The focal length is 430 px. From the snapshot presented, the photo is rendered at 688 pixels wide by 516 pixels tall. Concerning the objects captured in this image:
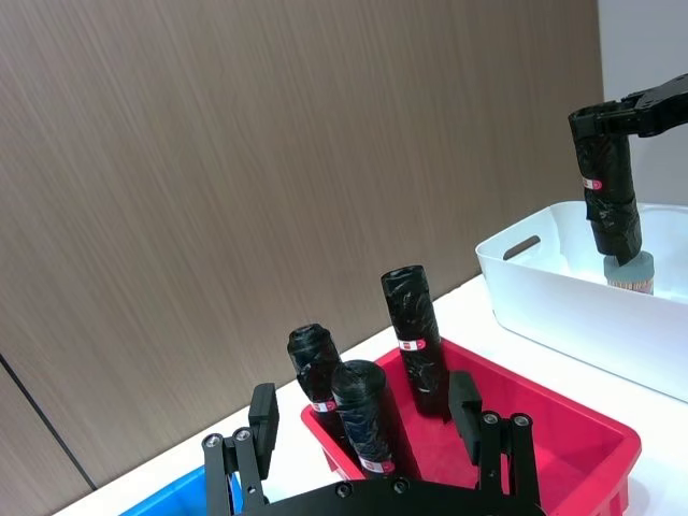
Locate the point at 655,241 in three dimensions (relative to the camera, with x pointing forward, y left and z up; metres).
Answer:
(0.536, -0.395, 0.013)

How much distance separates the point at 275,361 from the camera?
59.5cm

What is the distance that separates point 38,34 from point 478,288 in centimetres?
66.1

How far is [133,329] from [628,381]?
0.552 meters

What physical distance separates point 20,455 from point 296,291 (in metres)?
0.362

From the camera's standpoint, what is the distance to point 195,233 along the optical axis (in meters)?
0.515

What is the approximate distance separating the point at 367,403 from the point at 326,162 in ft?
1.190

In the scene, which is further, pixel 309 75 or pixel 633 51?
pixel 633 51

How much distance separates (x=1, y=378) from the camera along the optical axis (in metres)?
0.450

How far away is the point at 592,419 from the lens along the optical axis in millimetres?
325

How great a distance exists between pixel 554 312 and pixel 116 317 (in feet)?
1.653

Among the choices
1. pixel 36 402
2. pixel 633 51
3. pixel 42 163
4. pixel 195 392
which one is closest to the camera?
pixel 42 163

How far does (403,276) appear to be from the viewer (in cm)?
42.9

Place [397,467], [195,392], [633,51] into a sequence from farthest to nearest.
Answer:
[633,51], [195,392], [397,467]

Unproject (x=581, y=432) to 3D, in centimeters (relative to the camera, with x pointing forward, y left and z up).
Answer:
(33.9, -19.0, -14.6)

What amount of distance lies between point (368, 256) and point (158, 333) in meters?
0.301

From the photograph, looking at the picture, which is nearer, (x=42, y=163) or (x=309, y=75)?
(x=42, y=163)

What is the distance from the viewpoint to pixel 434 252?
0.687m

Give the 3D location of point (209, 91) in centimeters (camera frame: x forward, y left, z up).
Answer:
(49.3, 16.0, 18.7)

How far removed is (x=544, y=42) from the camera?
0.710m

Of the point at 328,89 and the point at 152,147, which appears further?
the point at 328,89

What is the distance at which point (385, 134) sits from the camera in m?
0.606

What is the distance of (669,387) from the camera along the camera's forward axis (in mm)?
394
